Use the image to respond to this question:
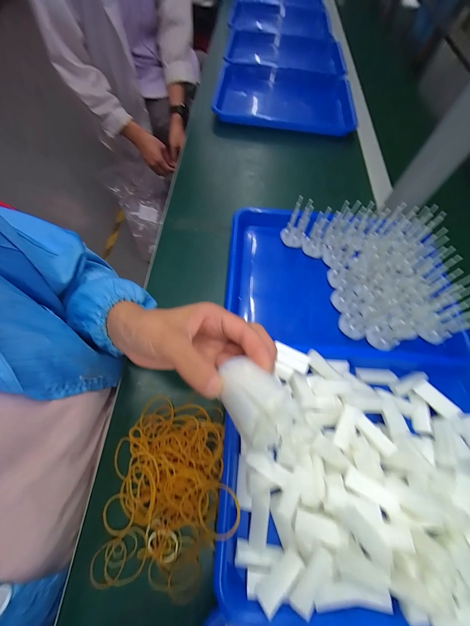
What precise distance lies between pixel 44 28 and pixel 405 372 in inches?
44.47

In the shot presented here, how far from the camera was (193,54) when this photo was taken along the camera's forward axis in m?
0.95

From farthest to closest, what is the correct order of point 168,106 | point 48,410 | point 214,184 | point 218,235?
point 168,106 → point 214,184 → point 218,235 → point 48,410

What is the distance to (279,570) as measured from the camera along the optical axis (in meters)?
0.21

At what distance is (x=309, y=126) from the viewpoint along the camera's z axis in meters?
0.55

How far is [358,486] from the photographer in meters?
0.23

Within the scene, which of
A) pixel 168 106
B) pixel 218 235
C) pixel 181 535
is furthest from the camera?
pixel 168 106

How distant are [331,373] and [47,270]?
0.33 meters

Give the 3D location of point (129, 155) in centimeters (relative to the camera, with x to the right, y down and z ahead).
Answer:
(-42.8, -63.8, 96.8)

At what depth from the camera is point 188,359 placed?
177 millimetres

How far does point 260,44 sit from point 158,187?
58.0cm

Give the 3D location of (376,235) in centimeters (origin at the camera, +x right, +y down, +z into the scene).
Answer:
(23.0, -12.6, 38.9)

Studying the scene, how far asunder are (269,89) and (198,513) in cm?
94.8

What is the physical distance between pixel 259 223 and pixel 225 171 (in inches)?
5.97

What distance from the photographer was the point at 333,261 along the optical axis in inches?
14.78

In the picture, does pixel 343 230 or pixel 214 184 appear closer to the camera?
pixel 343 230

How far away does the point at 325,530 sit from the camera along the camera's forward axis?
0.707 feet

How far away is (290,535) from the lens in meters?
0.23

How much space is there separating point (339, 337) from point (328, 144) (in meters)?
0.50

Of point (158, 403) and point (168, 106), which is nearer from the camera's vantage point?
point (158, 403)

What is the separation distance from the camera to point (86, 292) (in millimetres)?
259

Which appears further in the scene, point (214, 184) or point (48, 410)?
point (214, 184)

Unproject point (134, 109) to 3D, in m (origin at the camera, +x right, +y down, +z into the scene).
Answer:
(-0.356, -0.718, 0.843)
